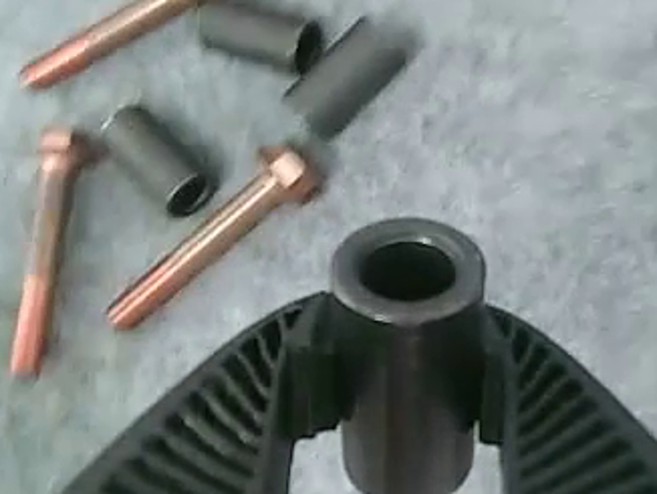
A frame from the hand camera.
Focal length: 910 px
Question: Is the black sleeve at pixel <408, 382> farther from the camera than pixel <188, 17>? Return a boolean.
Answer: false

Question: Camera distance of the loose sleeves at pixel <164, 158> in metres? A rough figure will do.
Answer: 0.27

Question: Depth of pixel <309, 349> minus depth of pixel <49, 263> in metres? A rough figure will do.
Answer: -0.17

